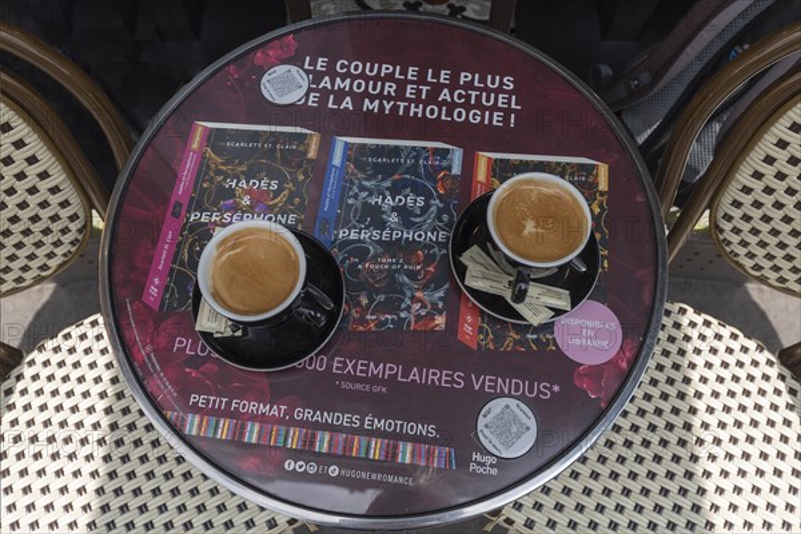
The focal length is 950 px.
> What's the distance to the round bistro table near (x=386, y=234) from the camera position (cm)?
93.1 centimeters
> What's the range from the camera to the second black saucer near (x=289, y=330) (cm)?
89.2 centimeters
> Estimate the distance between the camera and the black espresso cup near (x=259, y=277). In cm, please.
83.6 centimeters
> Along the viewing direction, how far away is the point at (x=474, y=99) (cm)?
98.4 centimeters
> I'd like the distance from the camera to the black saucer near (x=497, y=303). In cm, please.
89.7 centimeters
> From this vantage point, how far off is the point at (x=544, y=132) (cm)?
96.8 centimeters
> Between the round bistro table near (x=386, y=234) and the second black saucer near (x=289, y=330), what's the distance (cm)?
13.5 centimeters
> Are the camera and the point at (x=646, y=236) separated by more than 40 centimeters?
Yes
